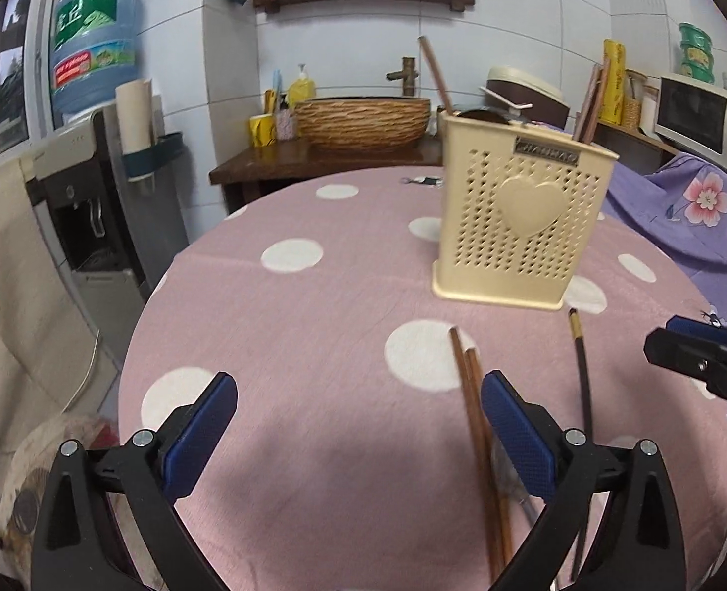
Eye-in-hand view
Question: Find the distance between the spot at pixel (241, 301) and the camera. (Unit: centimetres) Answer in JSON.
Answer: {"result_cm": 26.8}

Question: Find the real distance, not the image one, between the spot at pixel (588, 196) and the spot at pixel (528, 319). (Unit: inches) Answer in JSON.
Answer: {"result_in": 4.7}

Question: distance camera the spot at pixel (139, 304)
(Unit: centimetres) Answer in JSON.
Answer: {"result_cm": 66.0}

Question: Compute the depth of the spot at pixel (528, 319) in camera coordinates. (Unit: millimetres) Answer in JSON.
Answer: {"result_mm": 243}

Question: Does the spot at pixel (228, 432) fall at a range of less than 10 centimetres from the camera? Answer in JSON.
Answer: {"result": false}

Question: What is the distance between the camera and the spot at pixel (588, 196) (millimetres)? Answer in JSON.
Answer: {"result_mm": 177}

